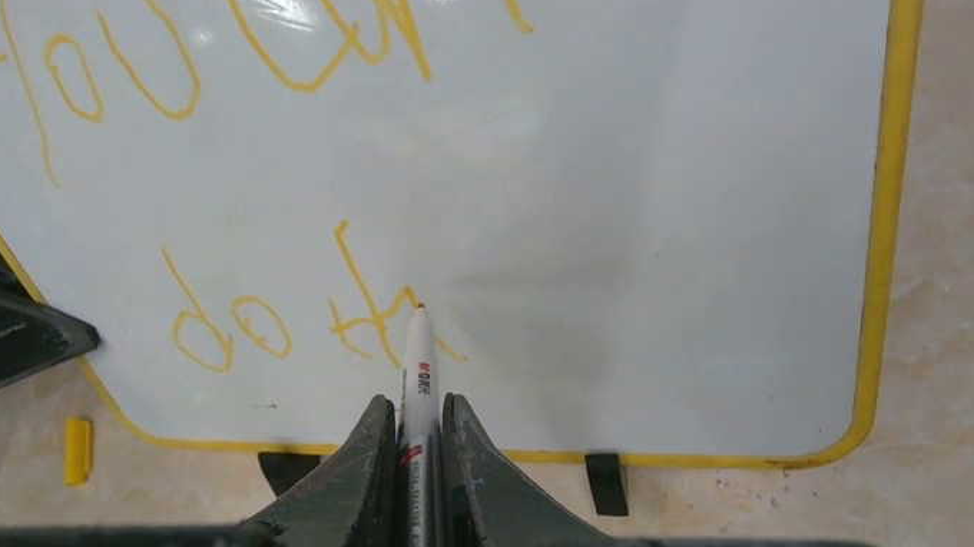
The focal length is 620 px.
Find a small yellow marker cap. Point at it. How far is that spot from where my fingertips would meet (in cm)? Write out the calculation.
Where the fingertips would meet: at (425, 407), depth ≈ 14.9 cm
Small yellow marker cap: at (76, 460), depth ≈ 37.6 cm
Forward = object depth - fingertip depth = 37.6 - 14.9 = 22.7 cm
Right of the fingertips ≈ -22.0 cm
Down from the fingertips ≈ 6.4 cm
Straight-line distance = √(forward² + right² + down²) = √(22.7² + (-22.0)² + 6.4²) = 32.3 cm
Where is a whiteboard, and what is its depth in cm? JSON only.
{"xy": [265, 153], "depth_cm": 21.3}
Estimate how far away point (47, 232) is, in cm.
27.0
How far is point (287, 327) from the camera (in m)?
0.259
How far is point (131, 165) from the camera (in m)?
0.235
